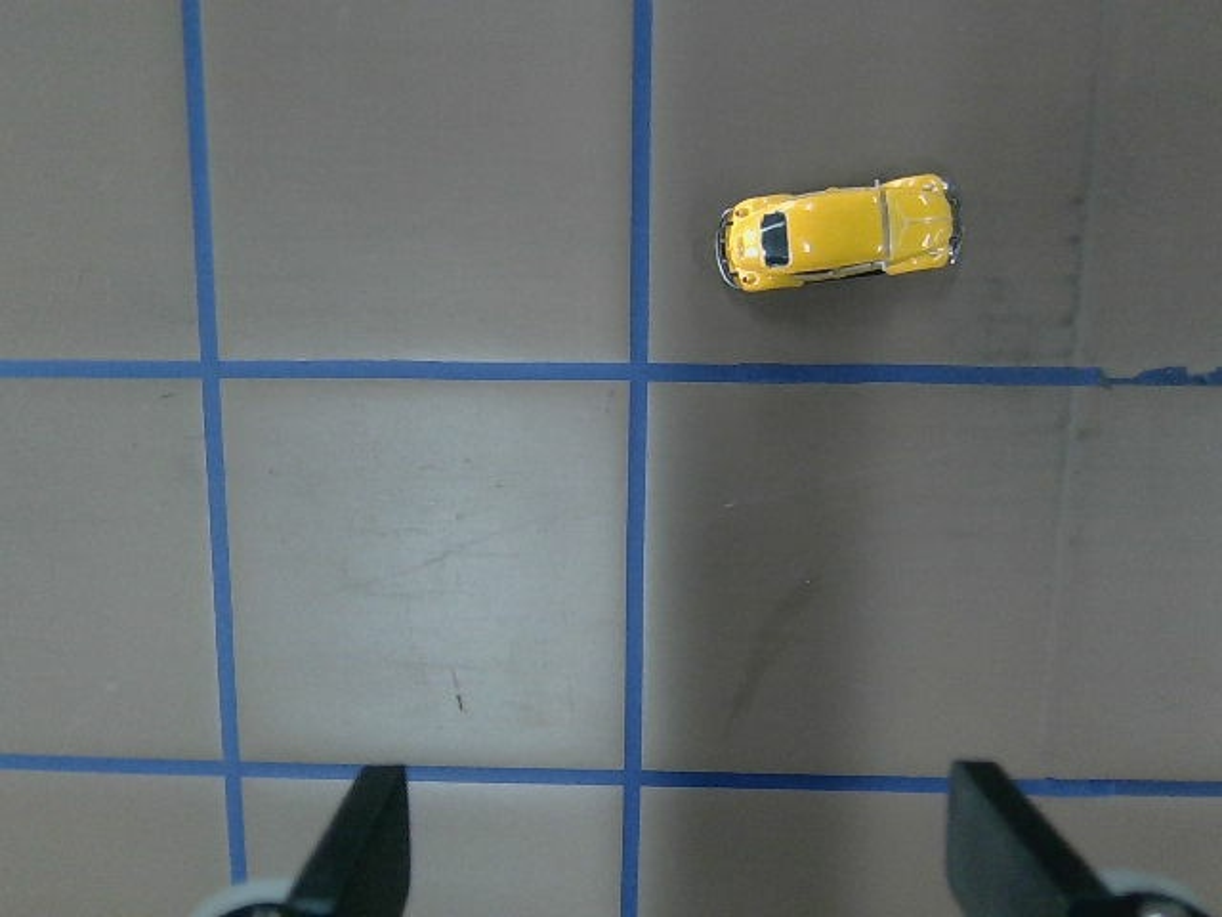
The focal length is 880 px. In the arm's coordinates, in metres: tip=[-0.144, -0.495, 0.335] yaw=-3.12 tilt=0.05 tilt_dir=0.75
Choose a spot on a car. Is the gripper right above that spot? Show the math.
Car: pixel (884, 228)
Going straight down, the gripper lands at: (659, 481)
Gap right in the picture ≈ 0.109 m
Gap up in the picture ≈ 0.131 m
Picture right, in the arm's axes = (cos(yaw), sin(yaw)) = (cos(-3.12), sin(-3.12)) = (-1.000, -0.022)
Picture up, in the arm's axes = (-sin(yaw), cos(yaw)) = (0.022, -1.000)
Move = gap right · picture right + gap up · picture up = 0.109 · (-1.000, -0.022) + 0.131 · (0.022, -1.000) = (-0.106, -0.133) m
Goal = tip + move = (-0.144, -0.495) + (-0.106, -0.133) = (-0.250, -0.628) m
Distance to move = √((-0.106)² + (-0.133)²) = 0.170 m
Lined up (within 0.02 m)? 0.170 ≥ 0.02, so no
